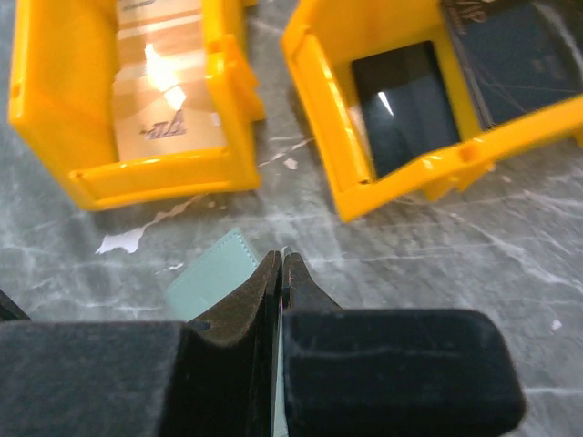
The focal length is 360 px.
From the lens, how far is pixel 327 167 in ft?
0.643

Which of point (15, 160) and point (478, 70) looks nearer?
point (478, 70)

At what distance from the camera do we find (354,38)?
218mm

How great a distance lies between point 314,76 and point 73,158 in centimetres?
15.0

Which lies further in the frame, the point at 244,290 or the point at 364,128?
the point at 364,128

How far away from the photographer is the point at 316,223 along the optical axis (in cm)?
22.7

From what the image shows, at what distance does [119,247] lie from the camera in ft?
0.819

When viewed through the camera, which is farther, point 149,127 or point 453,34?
point 149,127

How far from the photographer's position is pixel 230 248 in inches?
9.17

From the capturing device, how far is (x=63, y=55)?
0.688 ft

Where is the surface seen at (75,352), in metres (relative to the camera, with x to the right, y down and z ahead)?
(-0.022, 0.013, 0.034)

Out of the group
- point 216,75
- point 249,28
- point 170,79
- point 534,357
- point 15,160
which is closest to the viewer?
point 216,75

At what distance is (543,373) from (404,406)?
0.684 feet

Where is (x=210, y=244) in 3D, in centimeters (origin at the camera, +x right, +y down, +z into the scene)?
(-5.8, 1.9, 23.8)

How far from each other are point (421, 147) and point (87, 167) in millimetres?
207

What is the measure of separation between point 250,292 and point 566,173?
0.203 meters

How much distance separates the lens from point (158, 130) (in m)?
0.239

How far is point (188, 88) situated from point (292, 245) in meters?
0.124

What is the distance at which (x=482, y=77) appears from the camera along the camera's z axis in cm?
19.3

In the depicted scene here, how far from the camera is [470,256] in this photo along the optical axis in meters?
0.207

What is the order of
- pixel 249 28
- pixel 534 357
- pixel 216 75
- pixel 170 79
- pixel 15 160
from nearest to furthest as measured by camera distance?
pixel 216 75 < pixel 534 357 < pixel 170 79 < pixel 249 28 < pixel 15 160

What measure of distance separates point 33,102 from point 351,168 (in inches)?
6.76

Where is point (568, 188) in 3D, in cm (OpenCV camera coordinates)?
(15.5, -1.5, 20.3)
